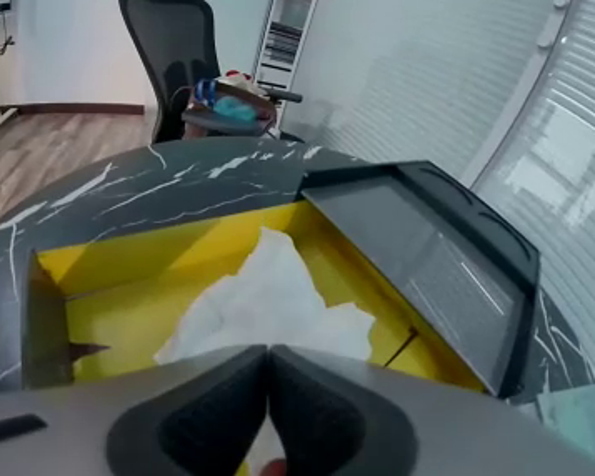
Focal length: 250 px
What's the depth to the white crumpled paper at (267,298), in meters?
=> 0.131m.
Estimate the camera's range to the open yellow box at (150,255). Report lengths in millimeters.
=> 152mm.
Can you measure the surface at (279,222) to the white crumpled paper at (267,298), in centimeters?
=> 9.1cm.
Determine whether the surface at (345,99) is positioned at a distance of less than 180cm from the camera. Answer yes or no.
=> Yes.
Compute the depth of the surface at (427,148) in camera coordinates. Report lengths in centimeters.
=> 59.5cm.
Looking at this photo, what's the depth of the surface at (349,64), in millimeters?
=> 807mm.
